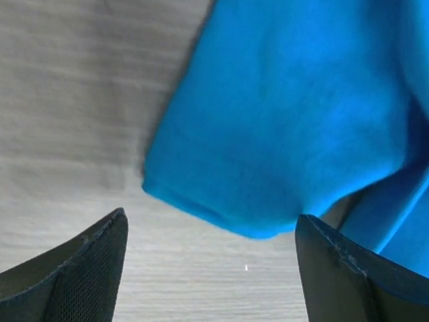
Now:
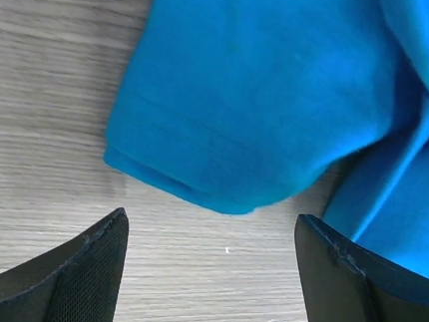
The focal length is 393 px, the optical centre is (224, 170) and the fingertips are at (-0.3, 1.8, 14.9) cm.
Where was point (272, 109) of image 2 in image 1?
[297, 144]
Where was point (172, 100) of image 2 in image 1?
[207, 137]
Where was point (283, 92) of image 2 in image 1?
[308, 130]
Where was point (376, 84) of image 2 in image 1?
[391, 123]
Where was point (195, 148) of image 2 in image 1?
[226, 179]
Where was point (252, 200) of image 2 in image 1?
[277, 227]
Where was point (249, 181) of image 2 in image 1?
[274, 209]
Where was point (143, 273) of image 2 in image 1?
[168, 289]
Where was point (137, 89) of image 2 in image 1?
[176, 127]
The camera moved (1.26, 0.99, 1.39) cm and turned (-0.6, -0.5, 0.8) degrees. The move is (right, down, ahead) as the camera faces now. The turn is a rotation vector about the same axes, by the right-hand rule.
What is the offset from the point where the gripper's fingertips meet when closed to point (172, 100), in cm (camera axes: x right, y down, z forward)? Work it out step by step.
Same point in image 1: (207, 137)
Lens distortion: small
Without the rotation = (207, 137) rotated by (0.6, 0.5, -0.8) degrees = (210, 133)
Disparity in x = 210 − 172 = 38 px
Pixels from centre = 210 − 224 = -14 px
Depth = (focal length × move right − pixels from centre × move ahead) / disparity = (393 × 1.26 − (-14) × 1.39) / 38 = (495.18 − (-19.46)) / 38 = 514.64 / 38 = 13.5 cm
Right of the camera = (x − centre x) × depth / focal length = (172 − 224) × 13.5 / 393 = -1.8 cm
Down from the camera = (y − centre y) × depth / focal length = (100 − 170) × 13.5 / 393 = -2.4 cm
Offset = (right, down, depth) − fingertips = (-1.8, -2.4, 13.5) − (-0.3, 1.8, 14.9) = (-1.5, -4.2, -1.4) cm
Between the fingers? no
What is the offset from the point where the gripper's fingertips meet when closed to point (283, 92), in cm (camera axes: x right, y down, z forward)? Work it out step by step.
Same point in image 1: (308, 130)
Lens distortion: small
Without the rotation = (308, 130) rotated by (0.6, 0.5, -0.8) degrees = (311, 125)
Disparity in y = 125 − 92 = 33 px
Pixels from centre = 125 − 170 = -45 px
Depth = (focal length × move down − pixels from centre × move ahead) / disparity = (393 × 0.99 − (-45) × 1.39) / 33 = (389.07 − (-62.55)) / 33 = 451.62 / 33 = 13.7 cm
Right of the camera = (x − centre x) × depth / focal length = (283 − 224) × 13.7 / 393 = 2.1 cm
Down from the camera = (y − centre y) × depth / focal length = (92 − 170) × 13.7 / 393 = -2.7 cm
Offset = (right, down, depth) − fingertips = (2.1, -2.7, 13.7) − (-0.3, 1.8, 14.9) = (2.4, -4.5, -1.2) cm
Between the fingers? no
